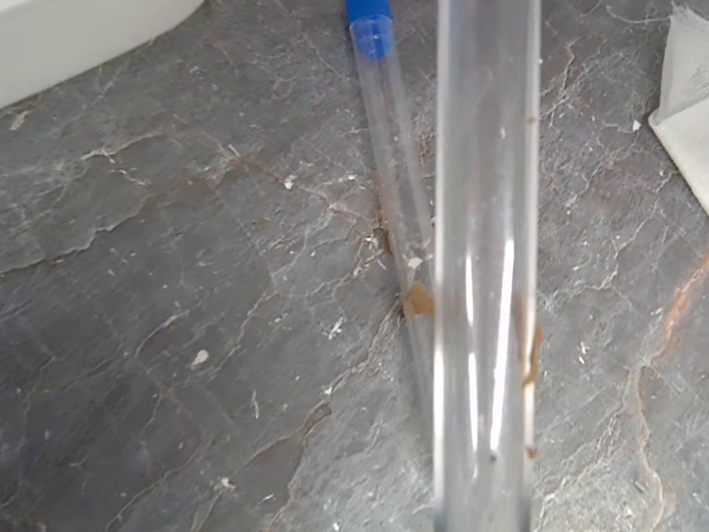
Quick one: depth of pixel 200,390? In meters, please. 0.204m.
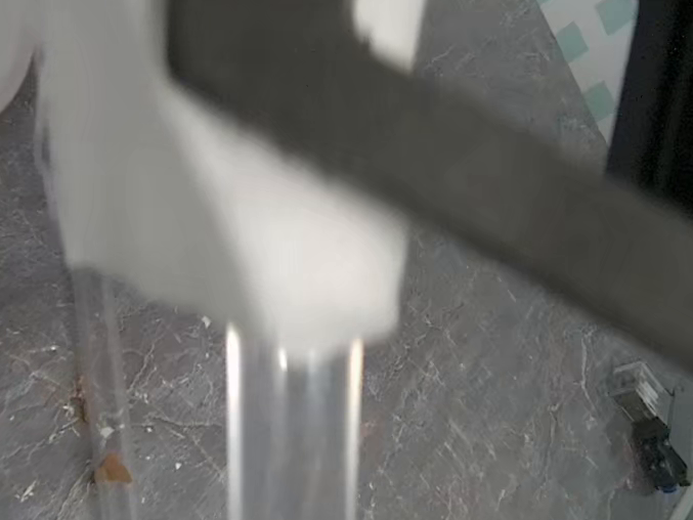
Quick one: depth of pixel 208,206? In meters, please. 0.061m.
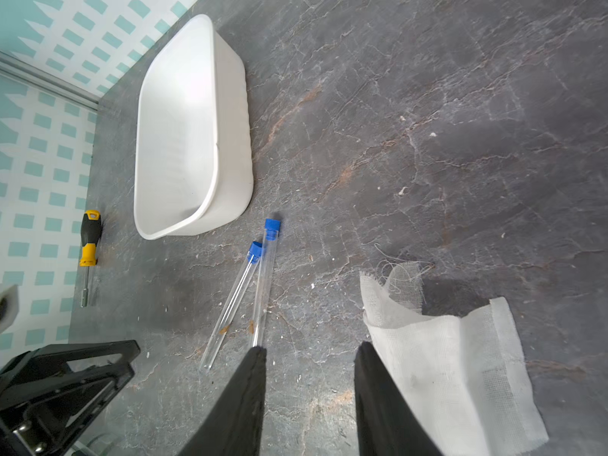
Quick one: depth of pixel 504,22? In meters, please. 0.184m.
